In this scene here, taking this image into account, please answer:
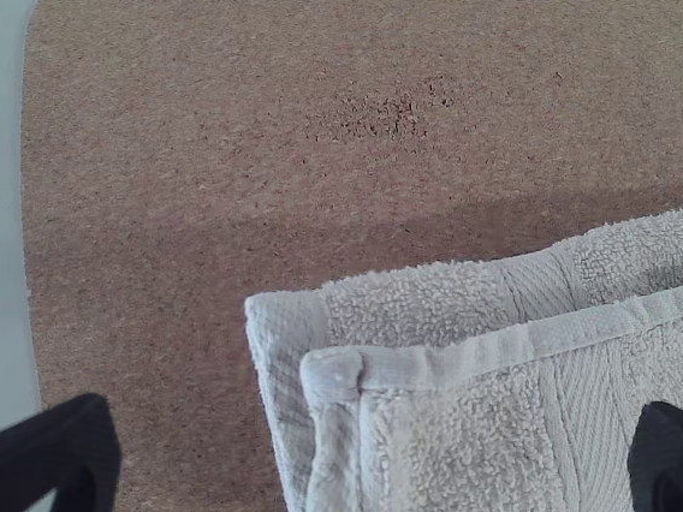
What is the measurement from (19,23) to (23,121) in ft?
0.180

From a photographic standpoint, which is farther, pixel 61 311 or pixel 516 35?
pixel 516 35

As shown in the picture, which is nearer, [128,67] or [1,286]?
[1,286]

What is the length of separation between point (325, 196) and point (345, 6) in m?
0.076

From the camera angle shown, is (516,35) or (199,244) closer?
(199,244)

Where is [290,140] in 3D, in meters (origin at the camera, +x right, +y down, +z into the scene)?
(-0.016, -0.037, 0.207)

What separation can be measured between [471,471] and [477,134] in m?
0.112

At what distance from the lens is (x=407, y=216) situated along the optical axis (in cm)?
19.9

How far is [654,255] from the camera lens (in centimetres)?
18.2

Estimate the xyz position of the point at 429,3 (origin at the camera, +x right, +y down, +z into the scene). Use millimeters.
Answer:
(31, -93, 225)

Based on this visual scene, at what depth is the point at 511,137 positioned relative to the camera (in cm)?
20.8

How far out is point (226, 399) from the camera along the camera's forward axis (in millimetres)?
183

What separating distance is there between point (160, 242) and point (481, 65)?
0.122 m

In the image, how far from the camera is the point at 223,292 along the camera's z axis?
192 millimetres

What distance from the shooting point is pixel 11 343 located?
0.189m

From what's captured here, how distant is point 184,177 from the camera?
0.204 m

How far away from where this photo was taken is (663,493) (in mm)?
83

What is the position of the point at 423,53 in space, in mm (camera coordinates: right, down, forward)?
(28, -70, 218)

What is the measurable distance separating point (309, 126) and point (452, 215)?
5.3cm

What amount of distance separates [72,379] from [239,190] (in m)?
0.079

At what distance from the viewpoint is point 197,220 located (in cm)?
19.9
